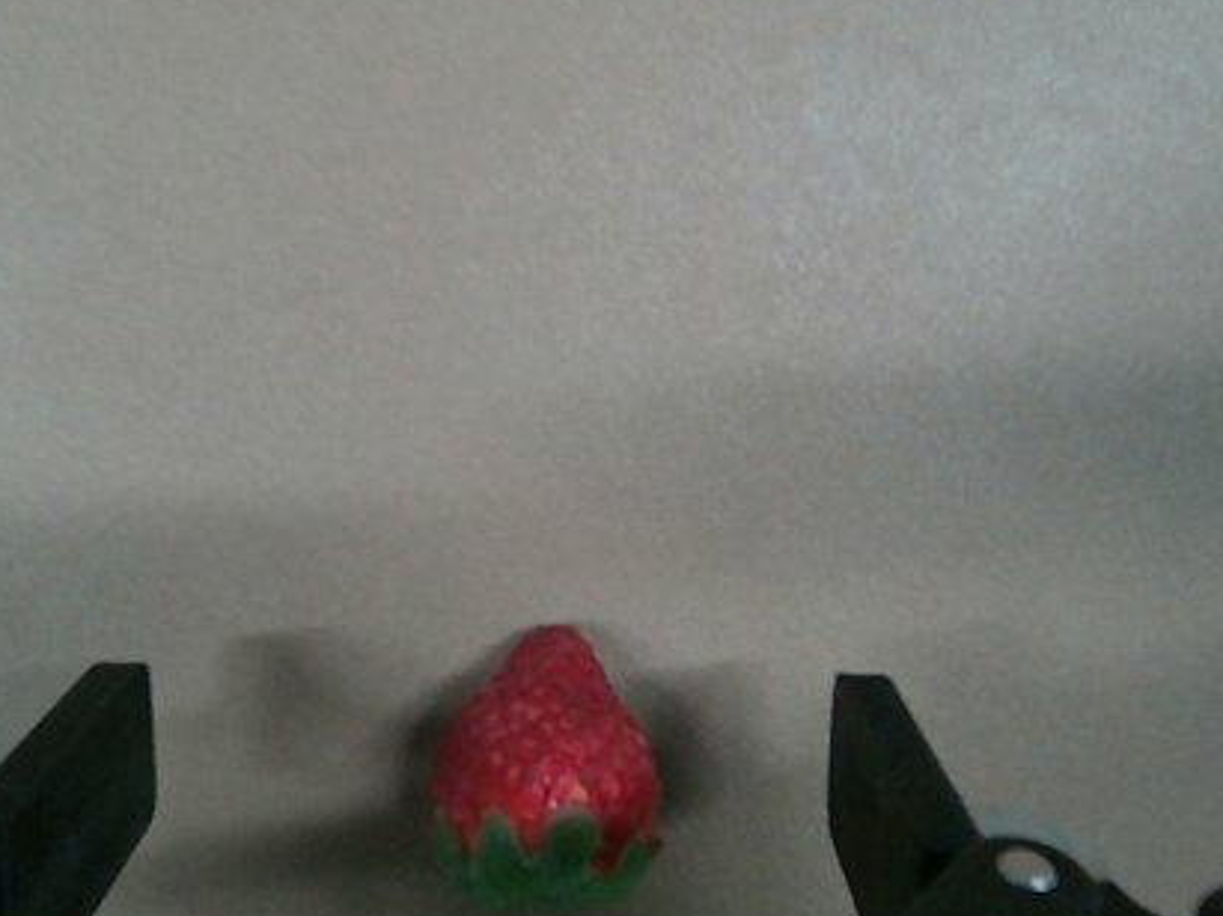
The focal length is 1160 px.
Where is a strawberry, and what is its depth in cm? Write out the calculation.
Location: (546, 789)
Edges: (546, 626), (546, 902)
Apparent size = 902 − 626 = 276 px
Physical size ≈ 3.6 cm
Distance from the camera = focal length × physical size / apparent size = 1160 × 3.6 / 276 = 15.1 cm
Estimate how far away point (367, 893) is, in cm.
16.4
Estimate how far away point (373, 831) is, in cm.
16.5
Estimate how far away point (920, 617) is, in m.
0.17
